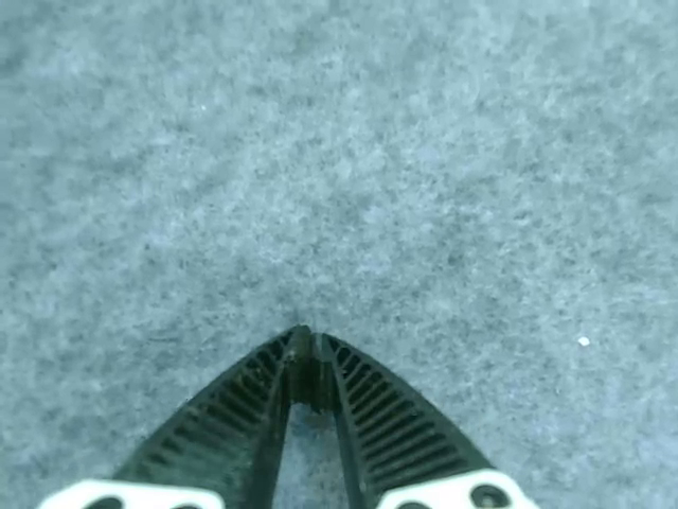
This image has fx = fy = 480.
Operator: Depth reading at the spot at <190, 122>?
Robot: 128 millimetres
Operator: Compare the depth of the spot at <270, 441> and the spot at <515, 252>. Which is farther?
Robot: the spot at <515, 252>
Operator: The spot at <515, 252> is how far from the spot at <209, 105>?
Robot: 89 millimetres
